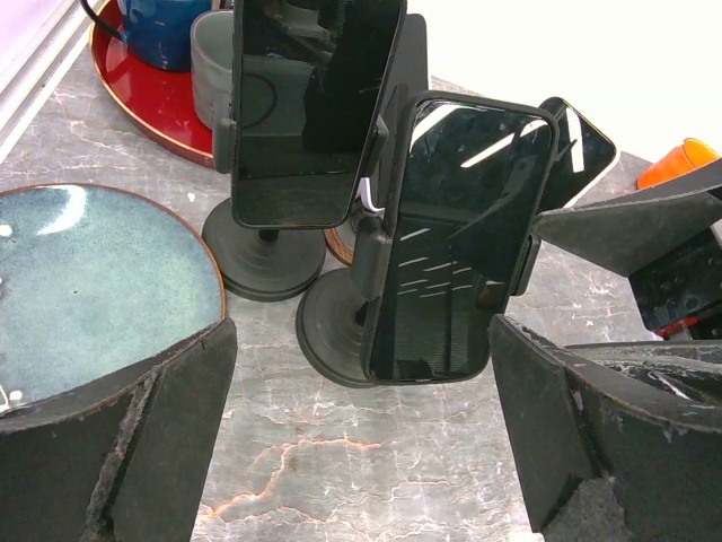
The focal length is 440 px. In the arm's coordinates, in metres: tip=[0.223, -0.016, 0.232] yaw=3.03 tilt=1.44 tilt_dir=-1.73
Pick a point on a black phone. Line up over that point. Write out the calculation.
Black phone: at (311, 81)
Spot straight below the gripper: (265, 445)
Gap right in the image ≈ -0.024 m, after correcting for the viewing angle (in raw pixels, the point is right of the landing spot)
Gap up in the image ≈ 0.126 m
Image right, in the arm's axes = (cos(yaw), sin(yaw)) = (cos(3.03), sin(3.03)) = (-0.994, 0.111)
Image up, in the arm's axes = (-sin(yaw), cos(yaw)) = (-0.111, -0.994)
Move = gap right * image right + gap up * image up = -0.024 * (-0.994, 0.111) + 0.126 * (-0.111, -0.994) = (0.010, -0.128) m
Goal = tip + move = (0.223, -0.016) + (0.010, -0.128) = (0.233, -0.144) m
Length of the move = sqrt(0.010^2 + (-0.128)^2) = 0.128 m
Already lined up (within 0.02 m)? 0.128 >= 0.02, so no
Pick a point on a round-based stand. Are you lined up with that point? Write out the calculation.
Round-based stand: at (266, 265)
Spot straight below the gripper: (265, 445)
Gap right in the image ≈ -0.018 m
Gap up in the image ≈ 0.143 m
Image right, in the arm's axes = (cos(yaw), sin(yaw)) = (cos(3.03), sin(3.03)) = (-0.994, 0.111)
Image up, in the arm's axes = (-sin(yaw), cos(yaw)) = (-0.111, -0.994)
Move = gap right * image right + gap up * image up = -0.018 * (-0.994, 0.111) + 0.143 * (-0.111, -0.994) = (0.002, -0.144) m
Goal = tip + move = (0.223, -0.016) + (0.002, -0.144) = (0.225, -0.160) m
Length of the move = sqrt(0.002^2 + (-0.144)^2) = 0.144 m
Lined up (within 0.02 m)? 0.144 >= 0.02, so no
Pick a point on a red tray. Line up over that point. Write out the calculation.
Red tray: at (153, 96)
Spot straight below the gripper: (265, 445)
Gap right in the image ≈ -0.152 m
Gap up in the image ≈ 0.325 m
Image right, in the arm's axes = (cos(yaw), sin(yaw)) = (cos(3.03), sin(3.03)) = (-0.994, 0.111)
Image up, in the arm's axes = (-sin(yaw), cos(yaw)) = (-0.111, -0.994)
Move = gap right * image right + gap up * image up = -0.152 * (-0.994, 0.111) + 0.325 * (-0.111, -0.994) = (0.115, -0.340) m
Goal = tip + move = (0.223, -0.016) + (0.115, -0.340) = (0.338, -0.356) m
Length of the move = sqrt(0.115^2 + (-0.340)^2) = 0.359 m
Already lined up (within 0.02 m)? 0.359 >= 0.02, so no
